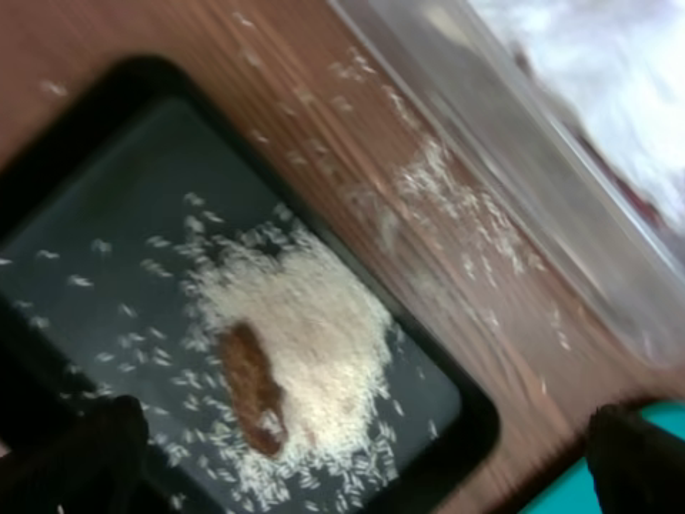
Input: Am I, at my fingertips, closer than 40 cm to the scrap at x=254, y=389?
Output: Yep
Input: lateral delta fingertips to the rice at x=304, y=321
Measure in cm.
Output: 3.7 cm to the left
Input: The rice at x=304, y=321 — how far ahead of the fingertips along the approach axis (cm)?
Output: 15.1 cm
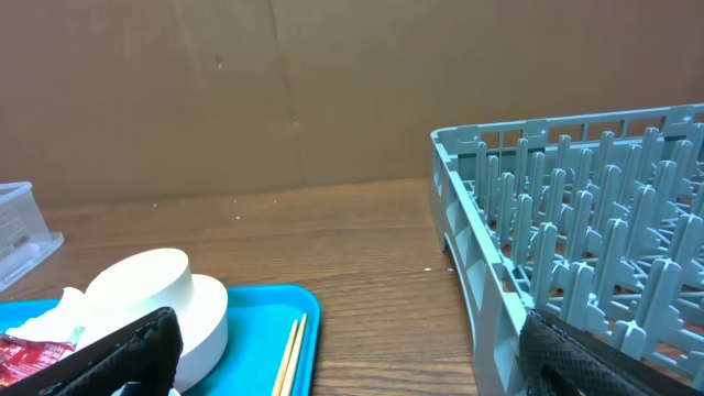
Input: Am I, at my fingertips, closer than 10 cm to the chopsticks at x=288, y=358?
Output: Nope
